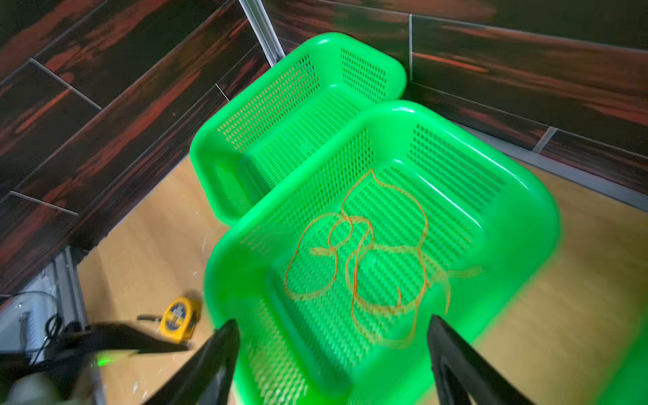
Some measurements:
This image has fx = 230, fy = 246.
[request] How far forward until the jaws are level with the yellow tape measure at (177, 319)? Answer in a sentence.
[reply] The approach depth from the fingertips to the yellow tape measure at (177, 319) is about 194 millimetres.
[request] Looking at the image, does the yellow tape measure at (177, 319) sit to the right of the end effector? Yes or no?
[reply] no
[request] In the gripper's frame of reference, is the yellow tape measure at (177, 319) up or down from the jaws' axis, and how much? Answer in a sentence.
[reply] For the arm to point straight at the yellow tape measure at (177, 319), its up/down shift in the gripper's frame is 250 millimetres down.
